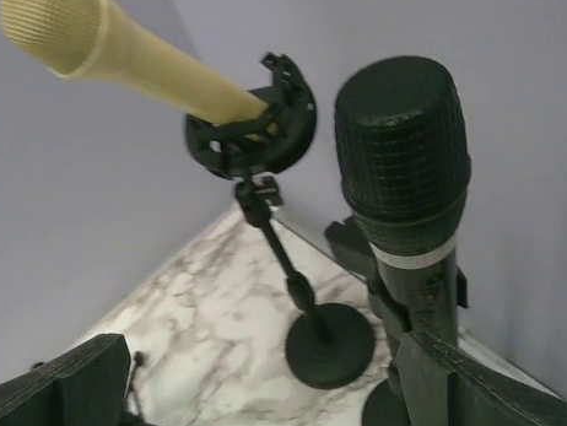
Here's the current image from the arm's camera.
gripper needs to avoid the black microphone at 399,119 — move left or right?
left
The cream microphone at 70,27 is where the black microphone at 399,119 needs to go. Does it have to move closer to the camera or farther from the camera?
farther
Compared with the black microphone at 399,119, is the stand at 329,350 farther from the camera or closer to it?
farther
